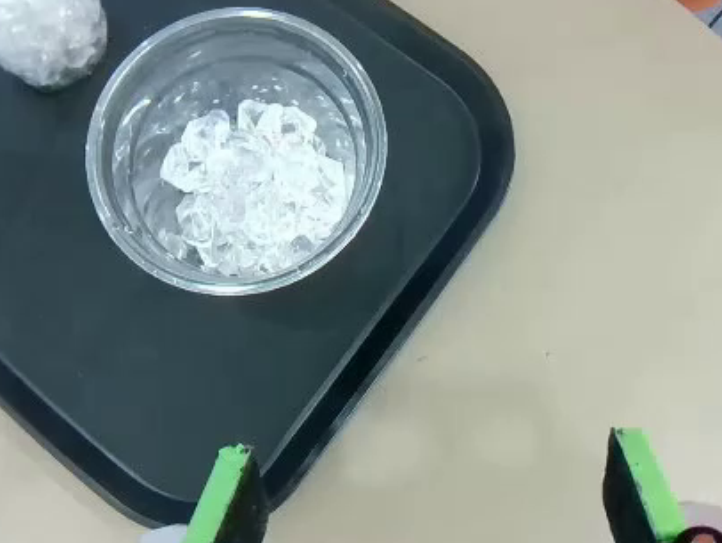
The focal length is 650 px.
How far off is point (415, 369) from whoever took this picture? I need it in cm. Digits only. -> 28.3
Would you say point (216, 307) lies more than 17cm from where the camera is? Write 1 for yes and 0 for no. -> 1
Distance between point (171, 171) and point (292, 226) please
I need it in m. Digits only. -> 0.062
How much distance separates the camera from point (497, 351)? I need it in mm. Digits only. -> 283
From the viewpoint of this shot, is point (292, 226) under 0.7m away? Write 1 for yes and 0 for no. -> 1
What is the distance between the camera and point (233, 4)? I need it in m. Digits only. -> 0.309
